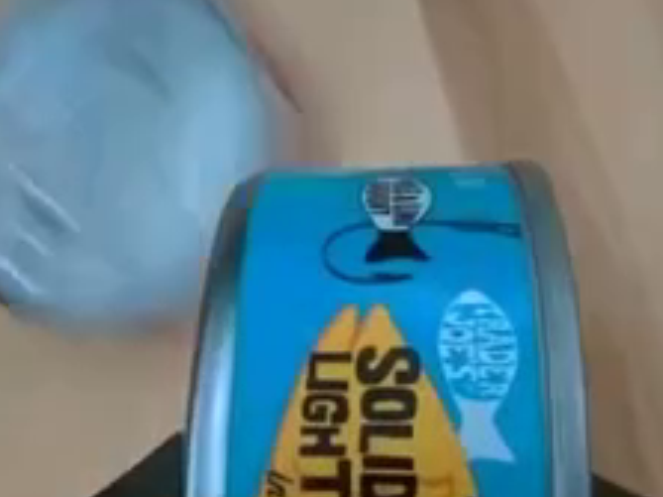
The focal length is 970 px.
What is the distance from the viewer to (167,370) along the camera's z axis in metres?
0.23

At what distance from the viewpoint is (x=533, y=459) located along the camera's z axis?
3.16 inches

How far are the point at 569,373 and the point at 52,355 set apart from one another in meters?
0.18

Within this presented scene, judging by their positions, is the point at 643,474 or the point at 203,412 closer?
the point at 203,412

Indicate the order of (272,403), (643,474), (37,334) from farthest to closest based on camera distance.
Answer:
(37,334) > (643,474) > (272,403)

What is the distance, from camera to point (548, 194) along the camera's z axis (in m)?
0.10

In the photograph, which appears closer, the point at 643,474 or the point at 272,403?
the point at 272,403

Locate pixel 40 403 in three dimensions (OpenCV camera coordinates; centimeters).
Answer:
(-7.6, 4.0, 24.2)

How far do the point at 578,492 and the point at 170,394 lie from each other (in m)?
0.17

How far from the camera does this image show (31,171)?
0.717 feet

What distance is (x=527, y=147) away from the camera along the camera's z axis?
0.22 m

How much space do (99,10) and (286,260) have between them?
0.15m

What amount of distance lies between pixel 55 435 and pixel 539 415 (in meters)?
0.18

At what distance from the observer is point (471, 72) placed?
0.23 meters

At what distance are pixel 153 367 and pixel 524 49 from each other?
0.11 m

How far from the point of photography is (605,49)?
21.7cm

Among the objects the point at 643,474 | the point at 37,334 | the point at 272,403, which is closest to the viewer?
the point at 272,403

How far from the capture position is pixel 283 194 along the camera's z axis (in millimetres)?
100

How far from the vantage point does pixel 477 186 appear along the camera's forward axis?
100 millimetres

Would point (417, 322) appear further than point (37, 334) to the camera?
No

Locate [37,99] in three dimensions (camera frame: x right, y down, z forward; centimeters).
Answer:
(-6.8, -3.4, 22.1)

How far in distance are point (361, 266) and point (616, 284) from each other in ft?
0.43

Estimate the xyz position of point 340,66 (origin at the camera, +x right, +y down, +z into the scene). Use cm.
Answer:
(0.2, -4.3, 23.4)
